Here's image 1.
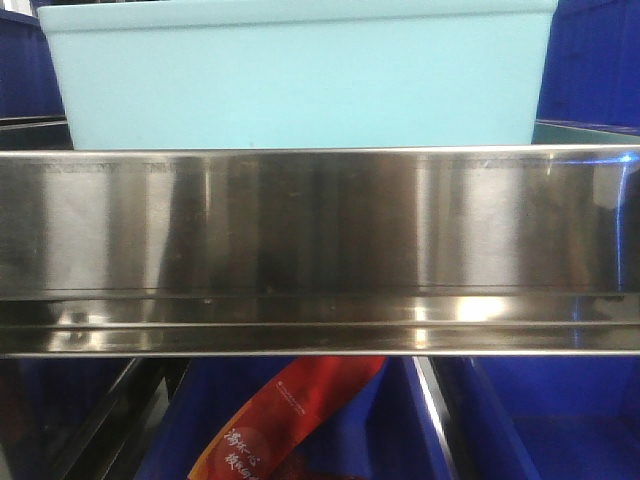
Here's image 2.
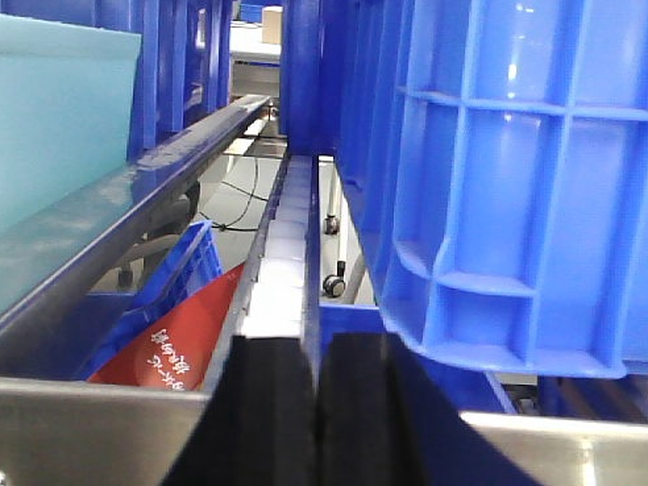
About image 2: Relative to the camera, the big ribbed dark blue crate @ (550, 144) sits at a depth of 7.7 inches.
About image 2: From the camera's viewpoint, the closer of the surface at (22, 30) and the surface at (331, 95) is the surface at (22, 30).
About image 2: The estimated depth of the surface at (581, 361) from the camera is 9.3 inches.
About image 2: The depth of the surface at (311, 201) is 20.9 inches.
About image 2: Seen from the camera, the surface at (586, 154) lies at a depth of 7.7 inches.
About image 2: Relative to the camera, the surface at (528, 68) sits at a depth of 7.4 inches.
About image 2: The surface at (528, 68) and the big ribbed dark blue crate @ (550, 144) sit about 0.9 inches from each other.
